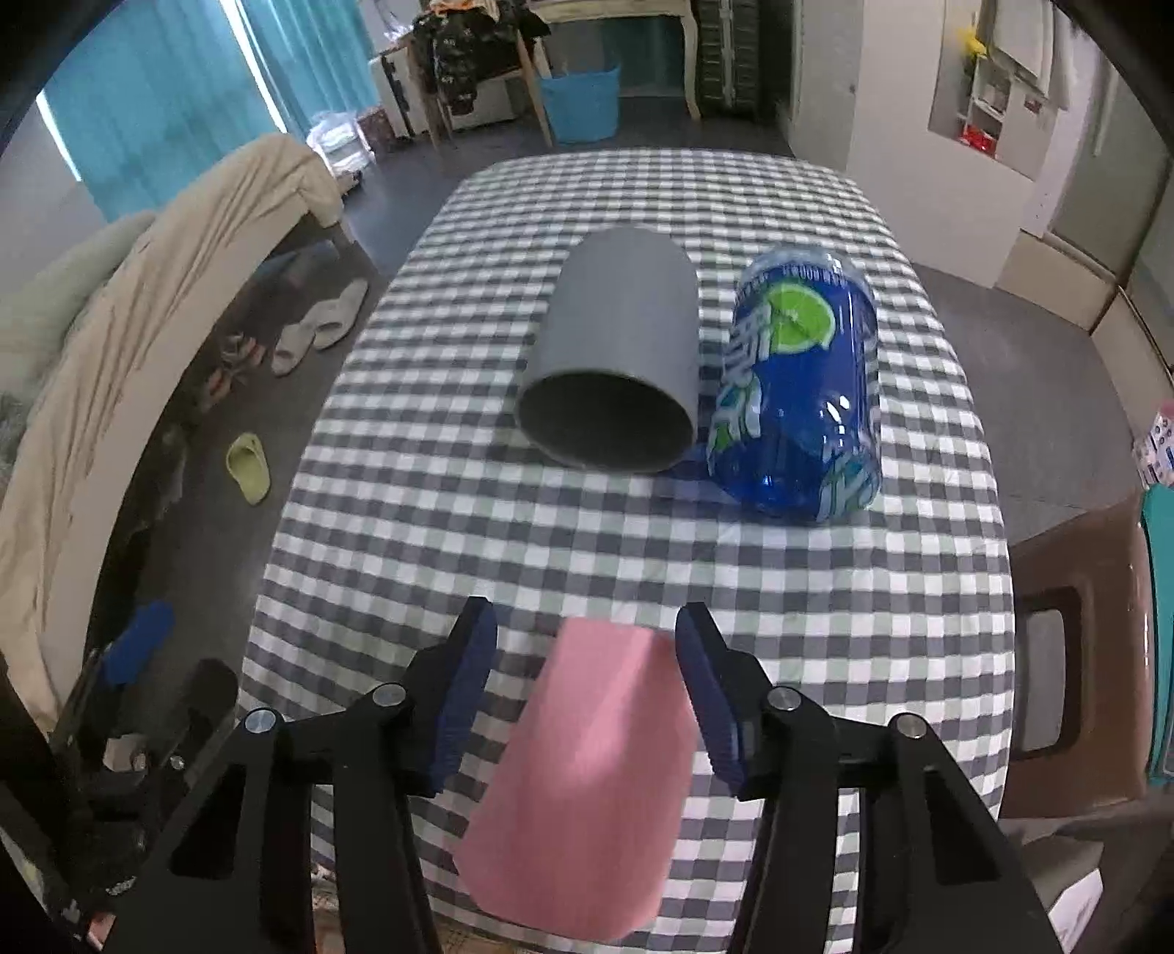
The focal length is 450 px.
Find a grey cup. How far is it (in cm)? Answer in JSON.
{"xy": [617, 352], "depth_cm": 14.7}
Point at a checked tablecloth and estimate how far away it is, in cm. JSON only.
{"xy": [588, 543], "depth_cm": 19.2}
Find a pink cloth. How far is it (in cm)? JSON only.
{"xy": [588, 771], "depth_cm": 10.0}
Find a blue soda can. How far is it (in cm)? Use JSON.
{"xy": [800, 396], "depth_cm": 13.5}
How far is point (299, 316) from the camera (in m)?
1.197
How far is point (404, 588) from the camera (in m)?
0.195
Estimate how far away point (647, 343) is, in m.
0.151
